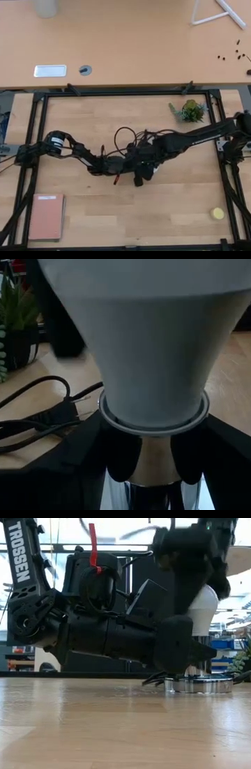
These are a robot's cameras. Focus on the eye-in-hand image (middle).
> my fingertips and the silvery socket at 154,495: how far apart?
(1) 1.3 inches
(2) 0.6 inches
1
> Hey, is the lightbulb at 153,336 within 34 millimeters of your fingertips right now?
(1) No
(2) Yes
1
